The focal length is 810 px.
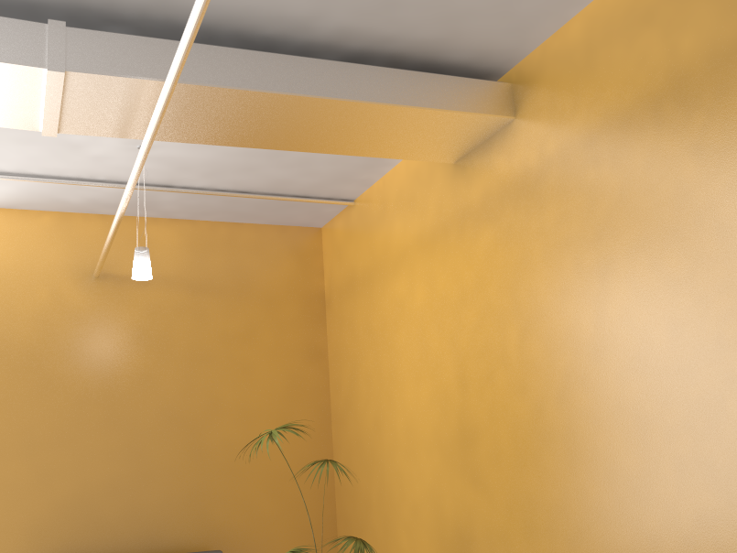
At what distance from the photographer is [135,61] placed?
204 inches

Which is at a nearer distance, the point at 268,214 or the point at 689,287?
the point at 689,287

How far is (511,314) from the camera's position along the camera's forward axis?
624 cm

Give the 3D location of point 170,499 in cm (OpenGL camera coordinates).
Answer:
(-215, -243, -882)

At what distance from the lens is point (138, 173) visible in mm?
6037

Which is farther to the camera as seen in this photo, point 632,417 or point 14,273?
point 14,273

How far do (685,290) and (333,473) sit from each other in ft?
19.4

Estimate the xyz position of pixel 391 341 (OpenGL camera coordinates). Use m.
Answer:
(0.23, -0.66, -8.24)

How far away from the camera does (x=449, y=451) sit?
23.2 feet

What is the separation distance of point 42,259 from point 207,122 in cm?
393

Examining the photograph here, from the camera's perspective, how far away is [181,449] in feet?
29.5

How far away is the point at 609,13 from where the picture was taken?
5309 mm

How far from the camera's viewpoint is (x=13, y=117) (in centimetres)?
559

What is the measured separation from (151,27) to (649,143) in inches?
131

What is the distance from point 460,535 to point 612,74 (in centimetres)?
393

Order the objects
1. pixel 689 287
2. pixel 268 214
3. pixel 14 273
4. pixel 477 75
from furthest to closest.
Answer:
pixel 268 214 > pixel 14 273 > pixel 477 75 > pixel 689 287

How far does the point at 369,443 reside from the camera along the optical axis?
8.68 meters

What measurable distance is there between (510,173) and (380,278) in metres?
2.57

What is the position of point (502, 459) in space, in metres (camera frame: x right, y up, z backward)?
(1.04, -1.42, -6.28)

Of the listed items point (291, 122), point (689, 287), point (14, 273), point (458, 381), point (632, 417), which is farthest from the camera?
point (14, 273)

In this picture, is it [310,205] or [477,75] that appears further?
[310,205]

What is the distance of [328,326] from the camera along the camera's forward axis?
32.7 feet

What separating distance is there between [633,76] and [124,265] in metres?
6.14
